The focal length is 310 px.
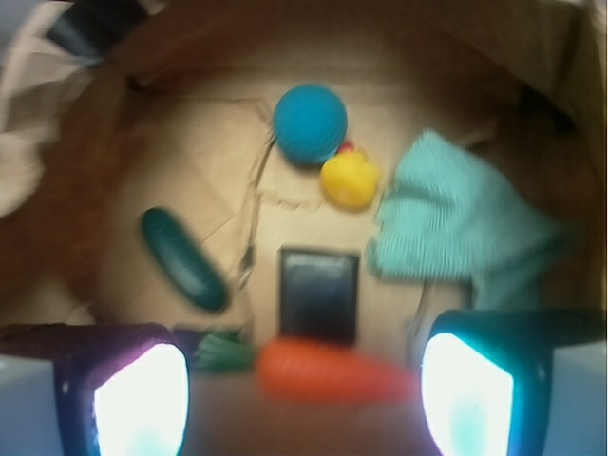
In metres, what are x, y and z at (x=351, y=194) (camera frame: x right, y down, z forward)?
(0.033, -0.021, 0.168)

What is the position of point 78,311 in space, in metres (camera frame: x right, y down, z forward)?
(-0.131, 0.049, 0.187)

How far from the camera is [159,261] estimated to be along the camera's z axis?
0.560ft

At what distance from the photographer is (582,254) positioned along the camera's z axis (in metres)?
0.127

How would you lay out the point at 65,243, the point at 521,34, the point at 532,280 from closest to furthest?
1. the point at 521,34
2. the point at 532,280
3. the point at 65,243

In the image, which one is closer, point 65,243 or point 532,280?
point 532,280

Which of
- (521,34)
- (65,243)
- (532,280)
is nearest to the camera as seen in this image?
(521,34)

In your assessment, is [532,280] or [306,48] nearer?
[532,280]

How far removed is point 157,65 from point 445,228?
18.7 cm

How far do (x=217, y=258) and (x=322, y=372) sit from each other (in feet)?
0.286

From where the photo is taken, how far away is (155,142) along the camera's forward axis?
20.0 cm

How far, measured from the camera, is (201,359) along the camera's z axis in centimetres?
17.1

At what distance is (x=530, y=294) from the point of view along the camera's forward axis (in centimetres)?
14.8

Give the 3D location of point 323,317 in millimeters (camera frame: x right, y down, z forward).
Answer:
(18, 44, 162)

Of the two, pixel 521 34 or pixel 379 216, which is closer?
pixel 521 34

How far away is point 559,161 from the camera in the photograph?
14.3 cm

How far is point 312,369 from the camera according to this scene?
0.153m

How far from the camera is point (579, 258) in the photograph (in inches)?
5.07

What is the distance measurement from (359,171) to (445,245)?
0.184ft

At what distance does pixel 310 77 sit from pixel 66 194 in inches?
6.31

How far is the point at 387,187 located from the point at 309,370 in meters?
0.106

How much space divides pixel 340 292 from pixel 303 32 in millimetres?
148

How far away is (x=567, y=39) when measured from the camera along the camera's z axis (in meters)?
0.086
